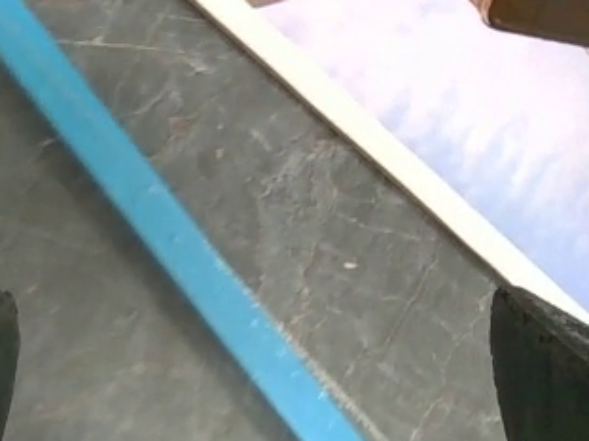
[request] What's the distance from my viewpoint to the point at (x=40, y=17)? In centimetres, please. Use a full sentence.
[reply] The point at (x=40, y=17) appears at a camera distance of 32.8 cm.
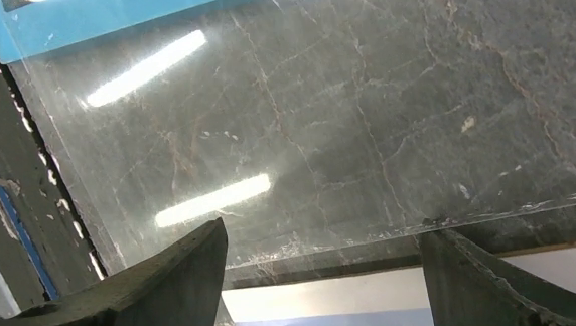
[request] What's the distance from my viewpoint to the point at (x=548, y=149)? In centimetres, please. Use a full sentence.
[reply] The point at (x=548, y=149) appears at a camera distance of 12.3 cm.
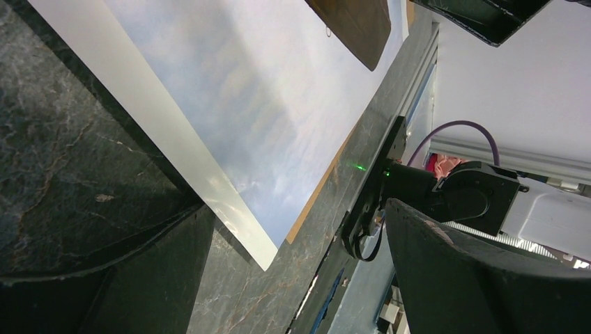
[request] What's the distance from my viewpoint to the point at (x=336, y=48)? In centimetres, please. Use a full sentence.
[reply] The point at (x=336, y=48) appears at a camera distance of 21.5 cm.
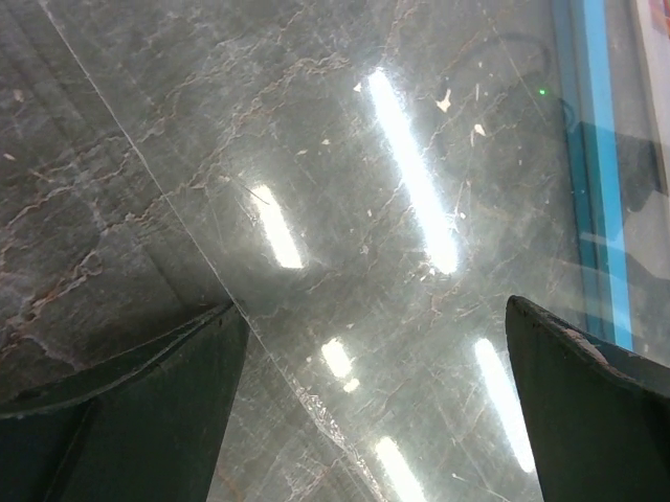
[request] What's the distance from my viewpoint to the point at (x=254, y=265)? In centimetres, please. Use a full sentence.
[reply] The point at (x=254, y=265) appears at a camera distance of 15.8 cm.
